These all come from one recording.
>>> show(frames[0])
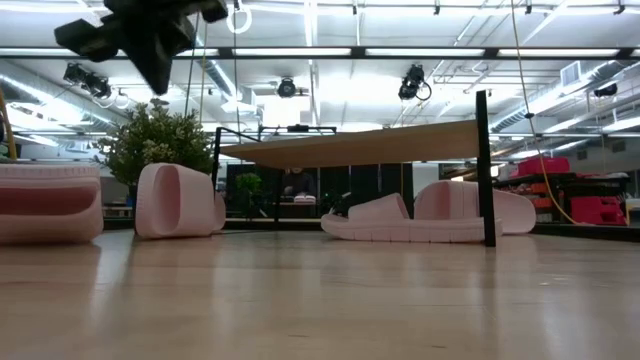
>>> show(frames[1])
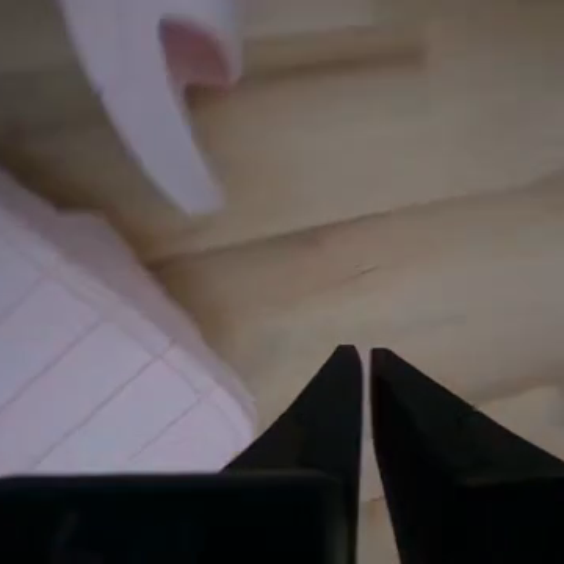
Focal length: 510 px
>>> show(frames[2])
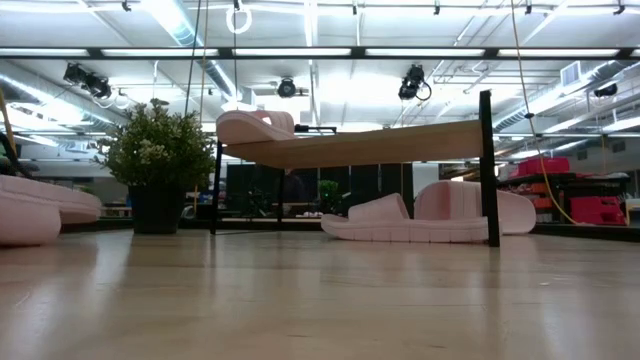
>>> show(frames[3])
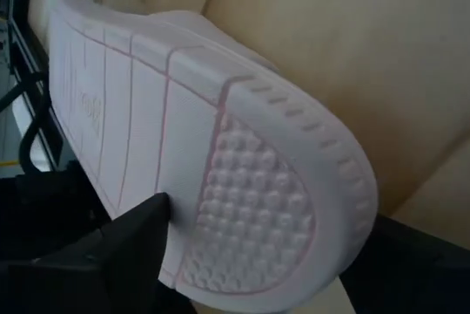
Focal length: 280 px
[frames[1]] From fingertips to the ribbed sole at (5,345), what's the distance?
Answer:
6.3 inches from the fingertips.
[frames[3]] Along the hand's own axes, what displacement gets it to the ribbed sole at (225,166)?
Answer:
Move 0.3 inches to the left, 1.0 inches up and 0.8 inches back.
